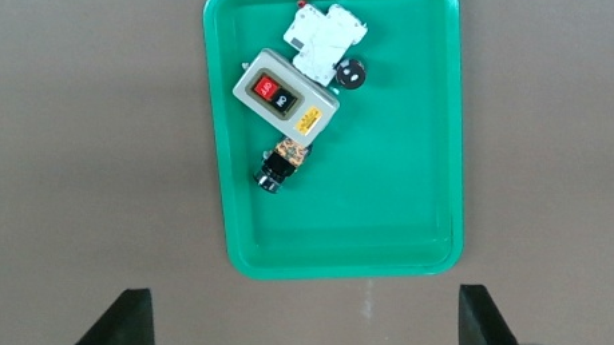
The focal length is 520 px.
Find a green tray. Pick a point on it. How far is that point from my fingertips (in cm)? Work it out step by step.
Where the fingertips would meet: at (308, 296), depth ≈ 16.4 cm
Green tray: at (419, 177), depth ≈ 58.6 cm
Forward = object depth - fingertip depth = 58.6 - 16.4 = 42.2 cm
Right of the fingertips ≈ 9.8 cm
Down from the fingertips ≈ 2.4 cm
Total distance = √(forward² + right² + down²) = √(42.2² + 9.8² + 2.4²) = 43.4 cm
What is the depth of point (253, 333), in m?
0.638
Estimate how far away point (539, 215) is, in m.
0.591
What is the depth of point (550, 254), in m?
0.600
